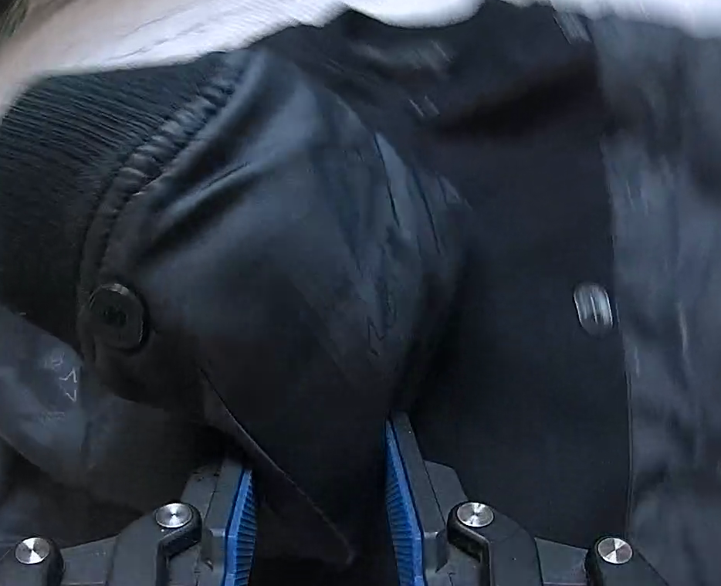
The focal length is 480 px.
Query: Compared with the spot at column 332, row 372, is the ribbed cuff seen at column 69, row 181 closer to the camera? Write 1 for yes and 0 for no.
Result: 1
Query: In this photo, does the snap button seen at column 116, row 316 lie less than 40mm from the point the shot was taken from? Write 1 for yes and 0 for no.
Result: 0
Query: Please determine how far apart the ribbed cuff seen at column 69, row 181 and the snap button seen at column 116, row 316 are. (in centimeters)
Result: In the real scene, the ribbed cuff seen at column 69, row 181 and the snap button seen at column 116, row 316 are separated by 2.8cm, point to point.
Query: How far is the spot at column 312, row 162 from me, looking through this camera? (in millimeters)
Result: The z-distance from the camera to the spot at column 312, row 162 is 99mm.
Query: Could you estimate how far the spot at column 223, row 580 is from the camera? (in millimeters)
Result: The camera is separated from the spot at column 223, row 580 by 64mm.
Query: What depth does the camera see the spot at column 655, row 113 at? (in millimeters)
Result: The range from the camera to the spot at column 655, row 113 is 167mm.
